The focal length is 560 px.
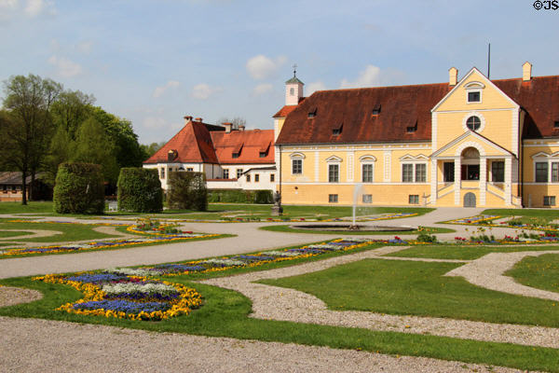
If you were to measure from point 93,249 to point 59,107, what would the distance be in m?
59.5

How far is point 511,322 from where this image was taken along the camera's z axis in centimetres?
862

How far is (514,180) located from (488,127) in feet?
17.3

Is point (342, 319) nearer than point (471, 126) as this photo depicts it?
Yes

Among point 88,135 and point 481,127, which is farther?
point 88,135

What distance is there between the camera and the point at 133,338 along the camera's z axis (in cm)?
751

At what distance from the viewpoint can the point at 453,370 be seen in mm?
6441

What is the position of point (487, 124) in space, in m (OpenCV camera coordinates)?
(18.67, -5.56, 50.19)

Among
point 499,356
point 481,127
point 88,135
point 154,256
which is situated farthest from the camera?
point 88,135

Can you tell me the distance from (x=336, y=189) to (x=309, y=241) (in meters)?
36.9

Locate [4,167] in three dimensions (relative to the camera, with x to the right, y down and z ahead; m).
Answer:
(-27.37, -1.90, 55.62)

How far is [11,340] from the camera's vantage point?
729 cm

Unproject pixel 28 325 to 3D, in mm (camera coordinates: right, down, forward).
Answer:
(-3596, 1995, 8016)

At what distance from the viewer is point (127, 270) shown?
12781 millimetres

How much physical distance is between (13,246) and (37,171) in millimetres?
49074

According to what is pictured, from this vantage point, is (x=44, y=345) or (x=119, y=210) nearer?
(x=44, y=345)

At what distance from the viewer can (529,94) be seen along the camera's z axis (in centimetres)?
5231

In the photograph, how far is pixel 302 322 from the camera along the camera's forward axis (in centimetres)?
857

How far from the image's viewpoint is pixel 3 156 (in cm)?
5197

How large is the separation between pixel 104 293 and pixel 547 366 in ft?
23.9

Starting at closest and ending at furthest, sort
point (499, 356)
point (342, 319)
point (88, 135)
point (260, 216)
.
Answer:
1. point (499, 356)
2. point (342, 319)
3. point (260, 216)
4. point (88, 135)

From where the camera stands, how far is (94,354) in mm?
6797

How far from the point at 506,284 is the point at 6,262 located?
12144mm
